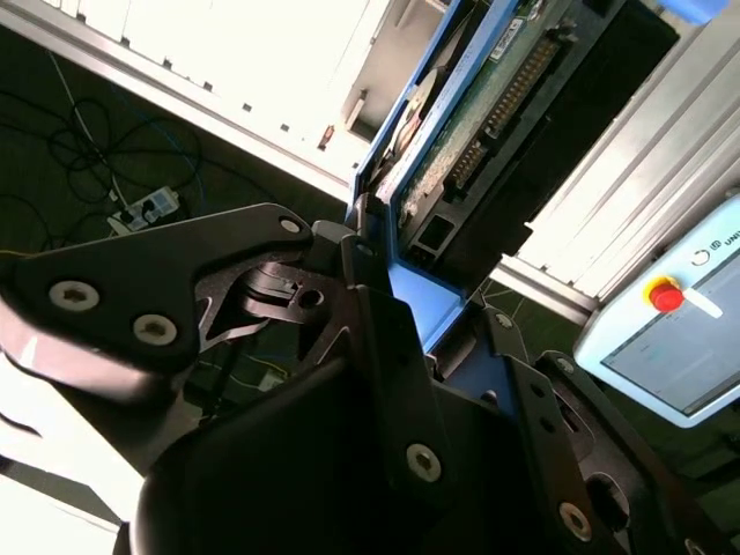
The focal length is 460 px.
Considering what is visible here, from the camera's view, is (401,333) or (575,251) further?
(575,251)

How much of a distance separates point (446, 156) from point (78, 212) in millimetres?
1592

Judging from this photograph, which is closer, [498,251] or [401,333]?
[401,333]

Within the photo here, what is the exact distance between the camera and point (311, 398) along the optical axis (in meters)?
0.076

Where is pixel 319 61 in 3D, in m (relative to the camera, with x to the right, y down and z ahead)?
(-0.045, -0.195, 0.417)

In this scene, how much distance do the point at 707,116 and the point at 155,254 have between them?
0.520 metres

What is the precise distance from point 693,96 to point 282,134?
15.31 inches

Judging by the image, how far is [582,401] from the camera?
0.369ft

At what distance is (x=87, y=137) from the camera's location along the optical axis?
130.7cm

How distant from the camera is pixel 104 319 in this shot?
2.63 inches

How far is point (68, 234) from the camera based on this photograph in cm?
144.7

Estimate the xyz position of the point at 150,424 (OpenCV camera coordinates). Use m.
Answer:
(-0.033, 0.022, 0.068)

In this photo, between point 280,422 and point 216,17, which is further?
point 216,17

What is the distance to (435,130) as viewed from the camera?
0.148m

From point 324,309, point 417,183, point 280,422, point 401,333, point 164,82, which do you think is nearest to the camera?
point 280,422

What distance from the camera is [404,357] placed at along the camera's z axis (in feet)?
0.279

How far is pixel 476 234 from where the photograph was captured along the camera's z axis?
0.420ft

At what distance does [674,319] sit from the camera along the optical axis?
0.505 metres

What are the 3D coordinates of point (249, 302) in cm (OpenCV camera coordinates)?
(-2.8, 0.6, 10.7)

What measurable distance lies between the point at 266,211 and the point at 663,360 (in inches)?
22.69

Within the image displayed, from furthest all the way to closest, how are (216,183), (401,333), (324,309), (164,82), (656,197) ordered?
(216,183) > (656,197) > (164,82) > (324,309) > (401,333)

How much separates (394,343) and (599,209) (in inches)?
18.39

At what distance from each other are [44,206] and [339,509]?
1693 mm
